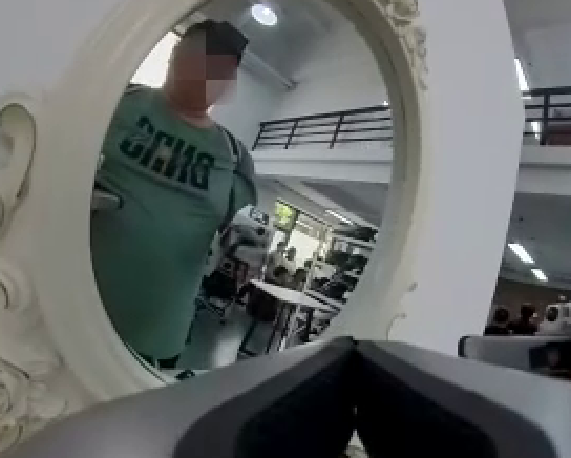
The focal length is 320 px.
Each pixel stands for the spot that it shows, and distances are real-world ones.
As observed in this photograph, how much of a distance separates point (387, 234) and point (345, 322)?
0.167 metres

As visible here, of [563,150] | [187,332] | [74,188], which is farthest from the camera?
[563,150]

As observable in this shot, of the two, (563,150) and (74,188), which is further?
(563,150)

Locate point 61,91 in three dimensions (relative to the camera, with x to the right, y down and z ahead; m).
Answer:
(-0.176, -0.098, 0.211)

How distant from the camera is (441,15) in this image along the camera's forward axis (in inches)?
20.54

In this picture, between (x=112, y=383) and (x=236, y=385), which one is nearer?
(x=236, y=385)

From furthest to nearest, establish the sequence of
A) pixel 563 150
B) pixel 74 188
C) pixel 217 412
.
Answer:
pixel 563 150 → pixel 74 188 → pixel 217 412

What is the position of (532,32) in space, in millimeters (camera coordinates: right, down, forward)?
(4031, -3231, 3638)

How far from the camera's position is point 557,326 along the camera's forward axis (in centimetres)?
24.1

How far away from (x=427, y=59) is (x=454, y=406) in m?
0.606

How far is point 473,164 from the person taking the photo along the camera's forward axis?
0.711 meters

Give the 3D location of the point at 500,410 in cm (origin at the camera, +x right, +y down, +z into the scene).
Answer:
(4.6, 4.3, 5.7)

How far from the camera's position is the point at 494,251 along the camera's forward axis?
96.6cm

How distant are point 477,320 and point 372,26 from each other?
38.25 inches

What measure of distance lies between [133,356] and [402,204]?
0.455 m

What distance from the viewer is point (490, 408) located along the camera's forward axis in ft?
0.194

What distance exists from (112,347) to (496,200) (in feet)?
3.509

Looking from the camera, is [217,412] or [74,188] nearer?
[217,412]

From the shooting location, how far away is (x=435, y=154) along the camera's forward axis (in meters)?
0.553

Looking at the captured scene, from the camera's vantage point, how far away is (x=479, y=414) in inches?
2.30

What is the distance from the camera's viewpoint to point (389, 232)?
21.00 inches

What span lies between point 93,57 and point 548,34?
6.265 metres

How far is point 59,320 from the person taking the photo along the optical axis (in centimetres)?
24.7
